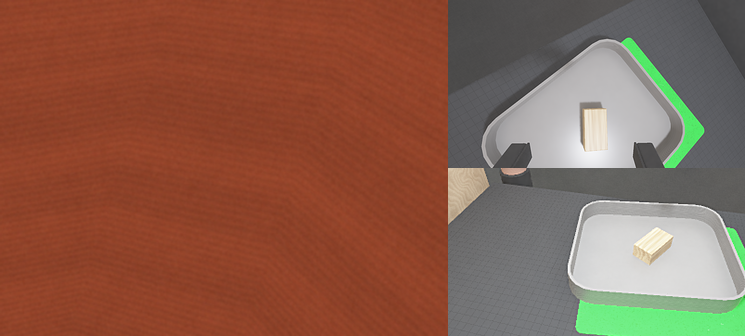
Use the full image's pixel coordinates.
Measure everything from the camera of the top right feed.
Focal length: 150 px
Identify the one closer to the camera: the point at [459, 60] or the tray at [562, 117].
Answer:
tray at [562, 117]
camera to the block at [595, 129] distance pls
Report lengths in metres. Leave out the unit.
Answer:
0.278
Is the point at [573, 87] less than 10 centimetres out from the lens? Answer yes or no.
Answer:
no
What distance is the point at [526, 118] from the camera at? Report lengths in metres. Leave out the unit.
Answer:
0.287
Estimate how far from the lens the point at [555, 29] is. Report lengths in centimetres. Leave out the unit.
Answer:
110.5
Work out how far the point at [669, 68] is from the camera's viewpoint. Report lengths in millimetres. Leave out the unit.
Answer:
366
